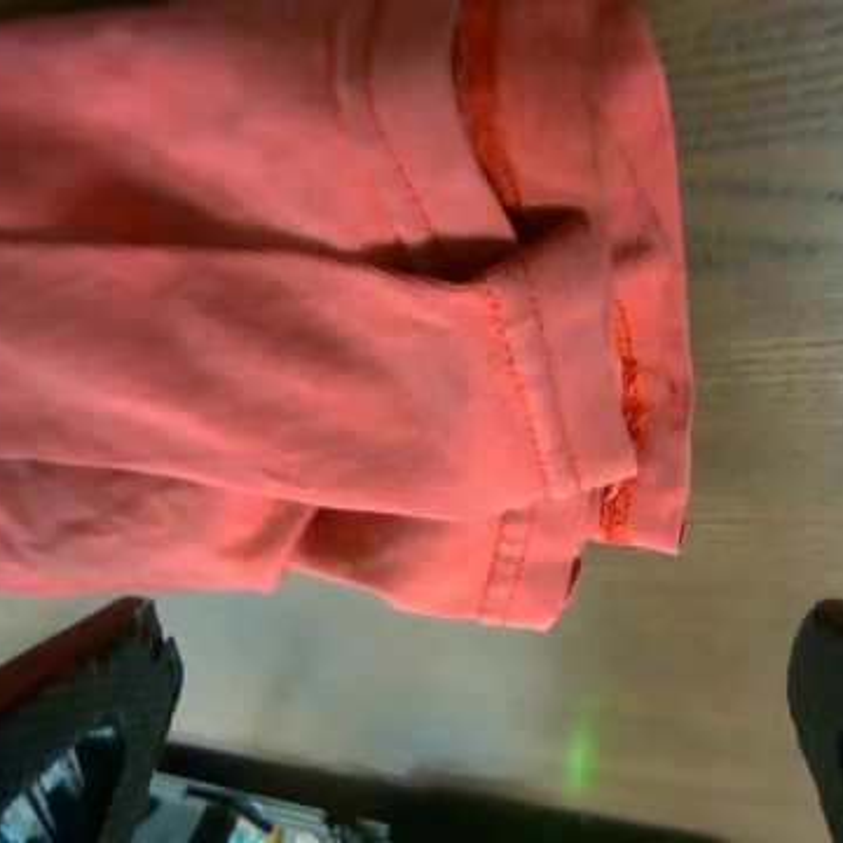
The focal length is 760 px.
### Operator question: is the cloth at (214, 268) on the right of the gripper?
no

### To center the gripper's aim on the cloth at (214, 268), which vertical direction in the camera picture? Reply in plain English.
Head up to aim at the cloth at (214, 268).

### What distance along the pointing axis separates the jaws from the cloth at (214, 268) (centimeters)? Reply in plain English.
Close to 7.5 cm.

